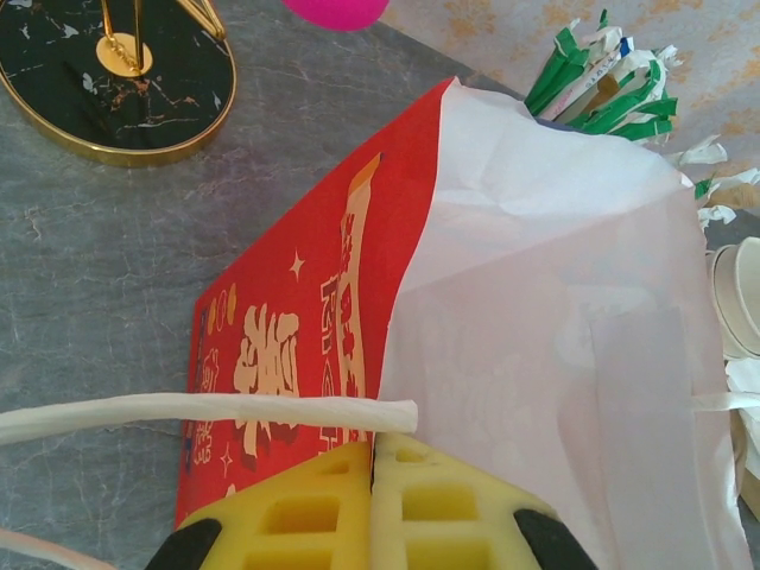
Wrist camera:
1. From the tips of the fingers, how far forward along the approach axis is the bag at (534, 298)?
90 millimeters.
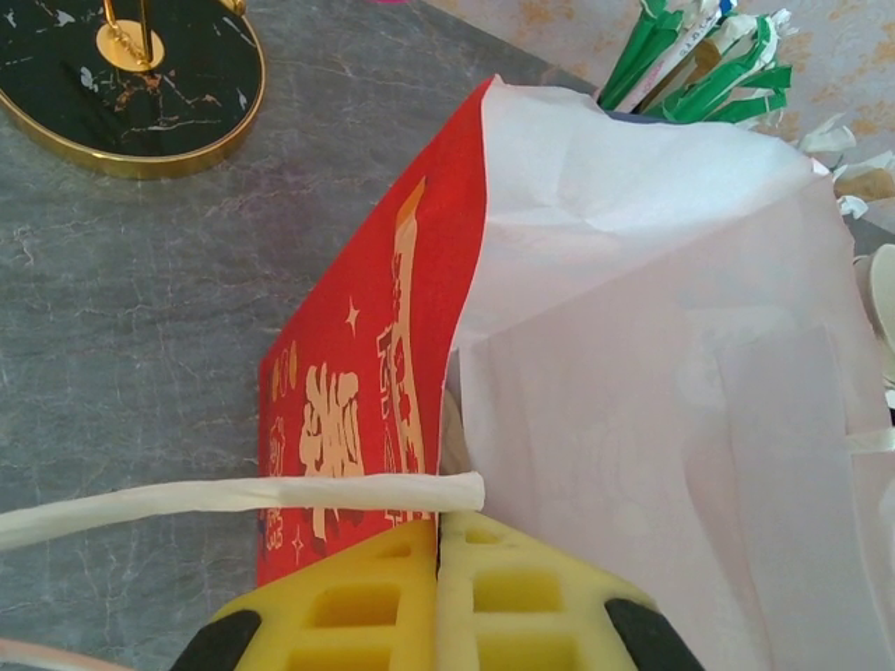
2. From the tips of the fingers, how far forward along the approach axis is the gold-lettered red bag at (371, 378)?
51 millimeters.
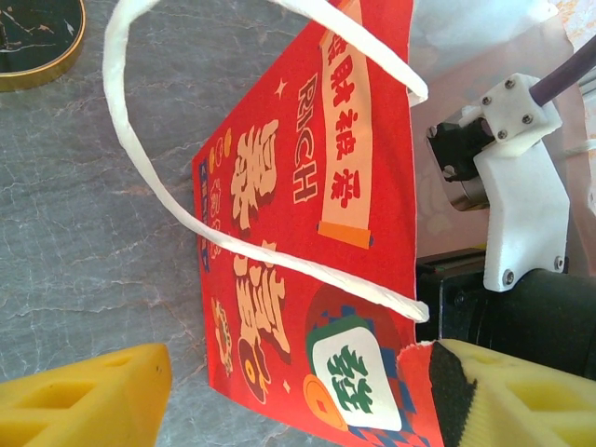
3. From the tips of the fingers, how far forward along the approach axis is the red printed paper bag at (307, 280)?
58 millimeters.
